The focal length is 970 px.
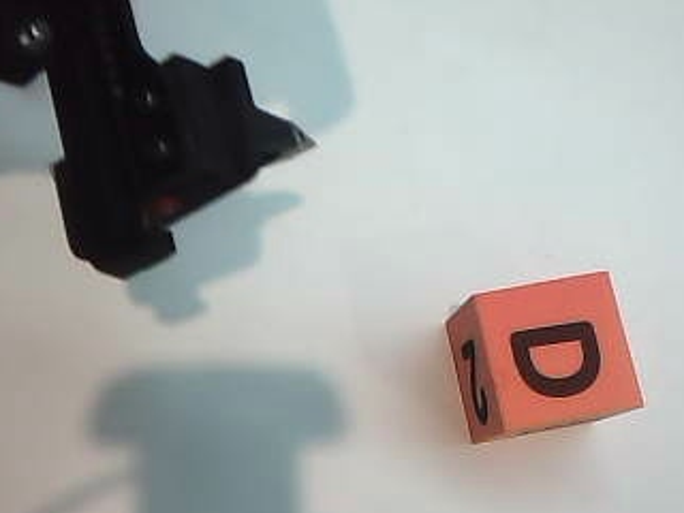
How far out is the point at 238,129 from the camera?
21.6cm

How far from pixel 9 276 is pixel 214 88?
7.85 inches

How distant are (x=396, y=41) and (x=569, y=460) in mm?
191

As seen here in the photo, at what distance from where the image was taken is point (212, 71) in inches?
8.55

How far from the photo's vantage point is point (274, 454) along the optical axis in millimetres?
375

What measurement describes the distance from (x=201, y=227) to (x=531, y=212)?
138 millimetres

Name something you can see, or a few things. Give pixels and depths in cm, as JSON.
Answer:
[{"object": "orange block", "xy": [548, 355], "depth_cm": 34.3}]

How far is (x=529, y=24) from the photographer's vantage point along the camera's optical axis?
434mm

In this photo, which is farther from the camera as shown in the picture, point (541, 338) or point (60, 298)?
point (60, 298)

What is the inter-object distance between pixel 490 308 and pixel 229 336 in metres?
0.106

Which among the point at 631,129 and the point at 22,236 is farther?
the point at 631,129

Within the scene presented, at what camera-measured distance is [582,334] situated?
1.137 ft

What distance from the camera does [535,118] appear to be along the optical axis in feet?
1.386

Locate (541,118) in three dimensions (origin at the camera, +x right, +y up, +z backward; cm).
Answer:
(8.7, 6.0, -42.3)

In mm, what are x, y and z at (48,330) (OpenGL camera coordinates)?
(-114, -29, -377)

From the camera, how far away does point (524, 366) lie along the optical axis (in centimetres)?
34.1

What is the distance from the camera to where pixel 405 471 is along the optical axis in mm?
378

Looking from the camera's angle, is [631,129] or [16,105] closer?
[16,105]
